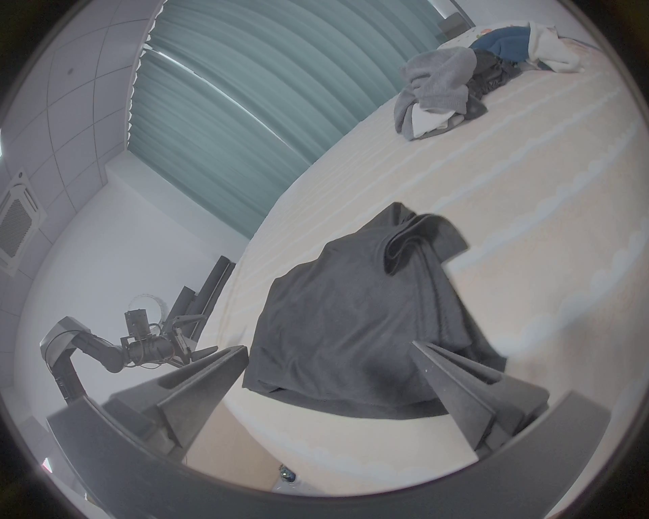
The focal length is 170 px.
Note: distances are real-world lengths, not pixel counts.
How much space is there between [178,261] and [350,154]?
107.02 inches

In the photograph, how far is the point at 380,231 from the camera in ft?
0.63

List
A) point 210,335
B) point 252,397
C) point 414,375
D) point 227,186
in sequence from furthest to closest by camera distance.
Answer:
point 227,186
point 210,335
point 252,397
point 414,375

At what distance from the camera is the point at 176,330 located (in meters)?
0.31

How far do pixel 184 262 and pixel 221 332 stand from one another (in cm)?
236.7

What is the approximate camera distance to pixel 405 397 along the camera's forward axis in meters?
0.09

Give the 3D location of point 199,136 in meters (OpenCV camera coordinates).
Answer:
(-1.365, -1.354, 1.414)

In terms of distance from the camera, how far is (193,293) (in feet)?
6.18

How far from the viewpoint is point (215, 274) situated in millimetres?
2176

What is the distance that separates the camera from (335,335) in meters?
0.16

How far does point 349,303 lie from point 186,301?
2404 millimetres

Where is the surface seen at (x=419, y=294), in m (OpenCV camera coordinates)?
(0.074, 0.026, 0.124)

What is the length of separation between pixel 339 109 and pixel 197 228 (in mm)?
2272

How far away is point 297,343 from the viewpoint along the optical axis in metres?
0.19

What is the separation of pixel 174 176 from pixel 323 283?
9.607 ft

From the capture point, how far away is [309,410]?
0.14 meters

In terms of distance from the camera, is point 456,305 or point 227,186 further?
point 227,186

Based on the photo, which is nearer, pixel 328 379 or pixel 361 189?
pixel 328 379

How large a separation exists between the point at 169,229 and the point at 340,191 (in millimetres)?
2851

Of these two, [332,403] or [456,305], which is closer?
[456,305]

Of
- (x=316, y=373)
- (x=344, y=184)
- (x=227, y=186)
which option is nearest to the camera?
(x=316, y=373)

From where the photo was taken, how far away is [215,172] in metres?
1.78

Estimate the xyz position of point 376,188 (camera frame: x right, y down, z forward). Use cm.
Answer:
(9.3, -12.7, 29.3)
